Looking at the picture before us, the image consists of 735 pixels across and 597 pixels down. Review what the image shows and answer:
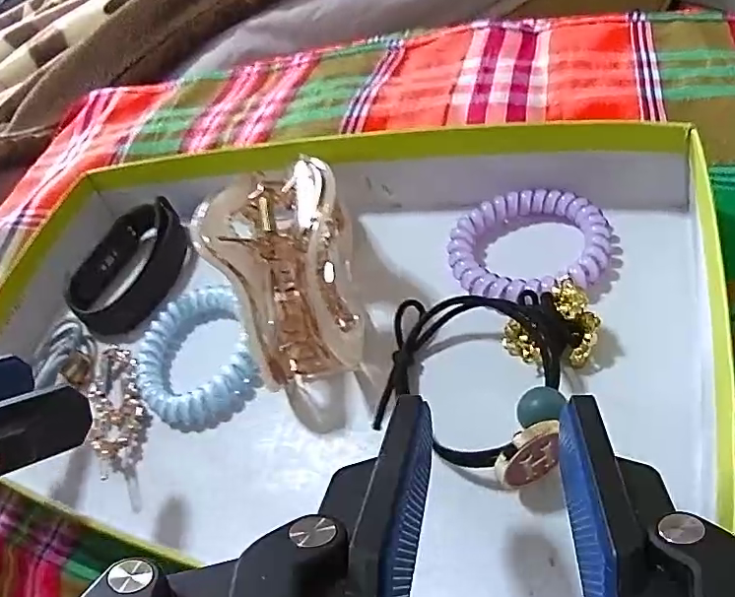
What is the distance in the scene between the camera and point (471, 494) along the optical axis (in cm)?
15.0

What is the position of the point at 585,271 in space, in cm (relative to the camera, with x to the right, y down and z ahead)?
(6.6, -0.8, 17.5)

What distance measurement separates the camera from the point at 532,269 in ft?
0.621

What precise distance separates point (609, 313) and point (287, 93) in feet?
0.733

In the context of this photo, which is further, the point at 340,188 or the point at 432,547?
the point at 340,188

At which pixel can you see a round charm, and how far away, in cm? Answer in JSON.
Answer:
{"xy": [530, 455], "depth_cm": 13.8}

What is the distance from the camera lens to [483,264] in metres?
0.197

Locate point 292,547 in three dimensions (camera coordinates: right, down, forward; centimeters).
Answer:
(-1.1, 3.4, 7.8)

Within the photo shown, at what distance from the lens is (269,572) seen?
73mm

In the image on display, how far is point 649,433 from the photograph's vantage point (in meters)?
0.143

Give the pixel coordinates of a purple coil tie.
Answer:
[530,243]

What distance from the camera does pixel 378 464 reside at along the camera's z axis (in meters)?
0.097

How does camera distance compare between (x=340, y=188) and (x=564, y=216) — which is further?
(x=340, y=188)

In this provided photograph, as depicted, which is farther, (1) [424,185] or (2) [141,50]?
(2) [141,50]

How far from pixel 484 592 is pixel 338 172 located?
15.5 cm

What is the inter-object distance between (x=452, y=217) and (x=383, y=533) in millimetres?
151

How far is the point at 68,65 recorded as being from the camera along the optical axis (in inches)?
19.93

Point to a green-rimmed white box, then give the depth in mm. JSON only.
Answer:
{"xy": [717, 293], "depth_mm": 127}

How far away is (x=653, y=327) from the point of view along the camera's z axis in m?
0.161

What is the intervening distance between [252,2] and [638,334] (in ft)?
1.583
